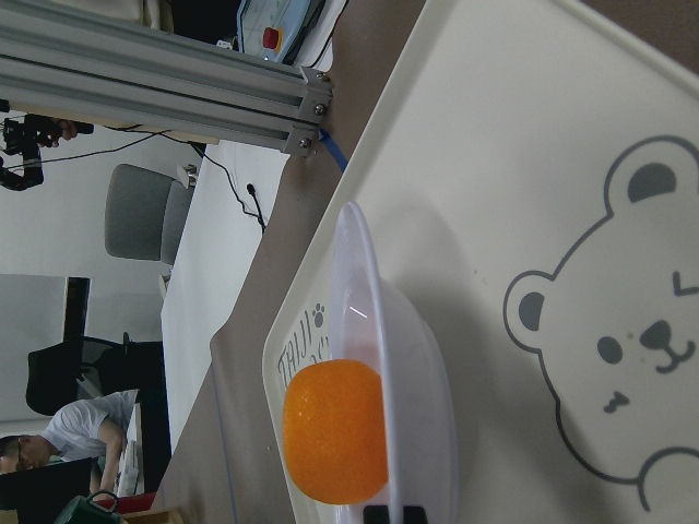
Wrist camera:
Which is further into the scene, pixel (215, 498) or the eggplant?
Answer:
Eggplant not found.
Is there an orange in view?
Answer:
Yep.
